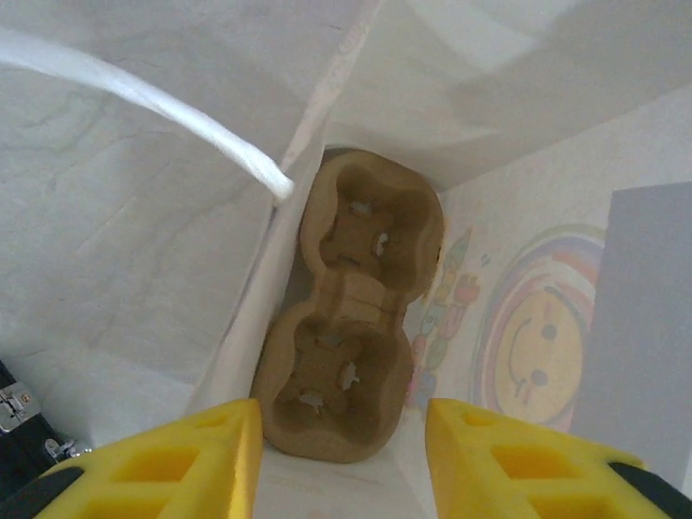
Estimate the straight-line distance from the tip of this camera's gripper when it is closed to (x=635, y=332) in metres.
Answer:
0.130

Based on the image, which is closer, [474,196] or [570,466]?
[570,466]

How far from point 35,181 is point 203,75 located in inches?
6.03

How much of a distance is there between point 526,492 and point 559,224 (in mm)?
185

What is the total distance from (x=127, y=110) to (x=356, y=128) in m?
0.190

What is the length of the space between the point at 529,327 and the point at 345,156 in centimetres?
16.9

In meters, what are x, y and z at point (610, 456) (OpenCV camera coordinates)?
(0.042, 0.030, 0.065)

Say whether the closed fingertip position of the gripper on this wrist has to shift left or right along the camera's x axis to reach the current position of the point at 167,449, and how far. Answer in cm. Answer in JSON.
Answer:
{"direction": "left", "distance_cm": 3.0}

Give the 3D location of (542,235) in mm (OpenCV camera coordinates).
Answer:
(107, -14, 222)

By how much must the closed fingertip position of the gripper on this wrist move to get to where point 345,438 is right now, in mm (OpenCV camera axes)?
(3, 89, 202)

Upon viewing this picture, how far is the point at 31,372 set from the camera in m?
0.322

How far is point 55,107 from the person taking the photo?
324 mm

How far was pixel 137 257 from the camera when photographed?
1.094ft

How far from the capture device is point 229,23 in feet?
1.124

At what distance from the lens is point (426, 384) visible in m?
0.293

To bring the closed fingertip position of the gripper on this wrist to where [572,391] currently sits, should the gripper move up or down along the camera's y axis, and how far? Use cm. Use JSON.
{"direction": "down", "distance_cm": 2.0}

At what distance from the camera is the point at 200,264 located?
0.341 m

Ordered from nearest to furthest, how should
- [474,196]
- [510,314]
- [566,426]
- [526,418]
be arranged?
[566,426] → [526,418] → [510,314] → [474,196]

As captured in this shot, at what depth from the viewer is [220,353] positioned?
342 millimetres

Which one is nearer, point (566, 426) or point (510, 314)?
point (566, 426)

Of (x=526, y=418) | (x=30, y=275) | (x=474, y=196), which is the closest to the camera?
(x=526, y=418)

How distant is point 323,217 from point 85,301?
0.199 meters

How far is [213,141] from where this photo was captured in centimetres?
34.1

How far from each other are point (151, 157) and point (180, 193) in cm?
3.5

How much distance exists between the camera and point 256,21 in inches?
13.62

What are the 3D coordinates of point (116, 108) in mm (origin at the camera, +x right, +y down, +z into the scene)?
(-175, -119, 330)

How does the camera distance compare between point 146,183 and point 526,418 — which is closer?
point 526,418
